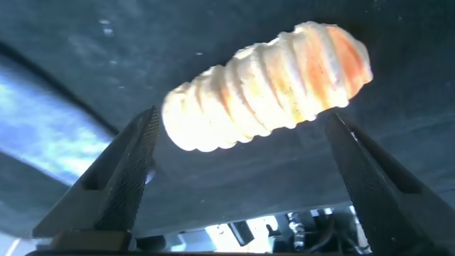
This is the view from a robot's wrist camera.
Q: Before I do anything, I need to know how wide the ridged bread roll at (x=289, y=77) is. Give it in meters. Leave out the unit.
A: 0.056
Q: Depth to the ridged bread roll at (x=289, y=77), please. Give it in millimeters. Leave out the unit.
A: 132
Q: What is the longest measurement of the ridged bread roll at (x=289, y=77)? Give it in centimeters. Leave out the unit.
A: 13.8
